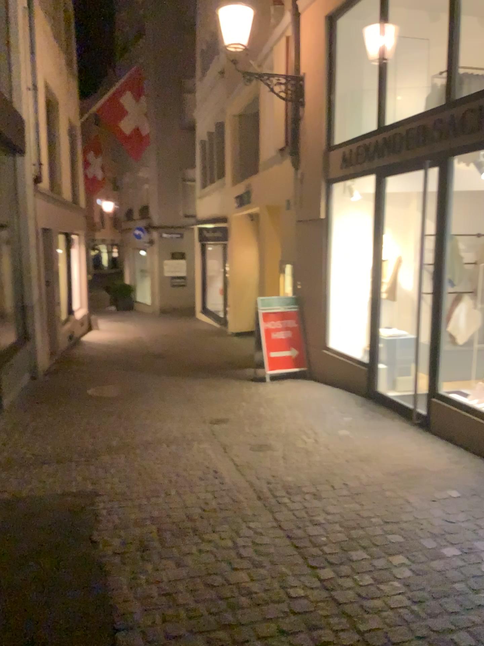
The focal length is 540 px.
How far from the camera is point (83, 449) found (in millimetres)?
4586

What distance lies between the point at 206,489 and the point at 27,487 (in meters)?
1.27

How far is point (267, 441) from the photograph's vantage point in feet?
15.7

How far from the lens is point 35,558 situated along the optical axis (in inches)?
114

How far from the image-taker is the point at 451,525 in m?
3.22

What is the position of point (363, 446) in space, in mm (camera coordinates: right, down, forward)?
(1039, 1112, 4613)

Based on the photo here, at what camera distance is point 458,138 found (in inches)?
182

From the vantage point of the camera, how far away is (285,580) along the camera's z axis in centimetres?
269

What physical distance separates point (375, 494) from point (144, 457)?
1870 mm

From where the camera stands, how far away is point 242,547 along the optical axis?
3.00m

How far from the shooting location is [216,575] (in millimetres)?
2729

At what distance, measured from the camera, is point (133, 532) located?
316 centimetres

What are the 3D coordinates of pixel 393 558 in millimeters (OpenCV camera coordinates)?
(809, 1283, 2877)

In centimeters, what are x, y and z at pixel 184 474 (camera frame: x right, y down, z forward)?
(-43, 119, 406)

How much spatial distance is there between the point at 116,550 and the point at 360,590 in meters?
1.31
